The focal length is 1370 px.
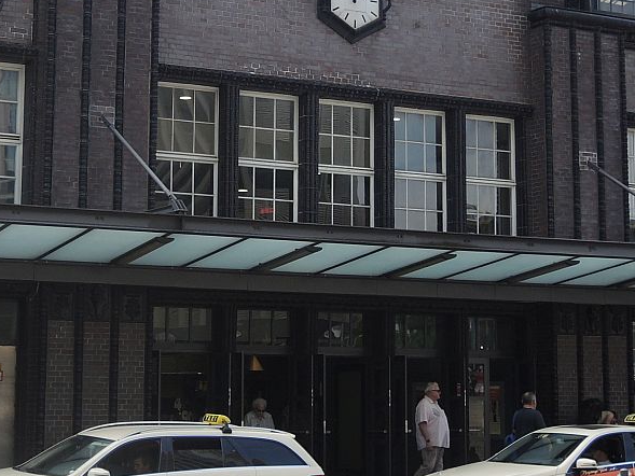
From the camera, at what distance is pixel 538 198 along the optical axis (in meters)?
24.3

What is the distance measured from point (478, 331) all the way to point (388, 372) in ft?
6.70

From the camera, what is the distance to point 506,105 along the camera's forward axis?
24455mm

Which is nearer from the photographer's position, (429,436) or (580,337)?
(429,436)

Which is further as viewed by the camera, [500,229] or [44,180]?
[500,229]

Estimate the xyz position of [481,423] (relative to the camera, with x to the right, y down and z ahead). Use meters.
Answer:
(2.88, 3.27, 24.02)

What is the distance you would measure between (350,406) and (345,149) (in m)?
4.43

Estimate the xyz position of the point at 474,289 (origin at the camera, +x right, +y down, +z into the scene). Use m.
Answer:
(2.53, 0.83, 22.07)

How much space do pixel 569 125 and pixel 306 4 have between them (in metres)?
5.29

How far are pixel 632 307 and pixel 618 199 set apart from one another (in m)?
1.97

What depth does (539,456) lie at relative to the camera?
1720cm

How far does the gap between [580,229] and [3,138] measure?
33.4 ft

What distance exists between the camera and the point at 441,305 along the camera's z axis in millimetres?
23755

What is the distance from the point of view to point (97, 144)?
2061 centimetres

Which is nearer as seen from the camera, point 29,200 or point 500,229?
point 29,200

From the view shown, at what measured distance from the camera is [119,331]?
2052cm

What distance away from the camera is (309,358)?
74.0 feet

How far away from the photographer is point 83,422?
20.1m

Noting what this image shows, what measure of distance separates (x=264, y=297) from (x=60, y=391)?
3.93 metres

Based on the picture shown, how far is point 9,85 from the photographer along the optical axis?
20796mm

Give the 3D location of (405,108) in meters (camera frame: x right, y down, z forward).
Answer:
(1.54, -2.26, 23.89)
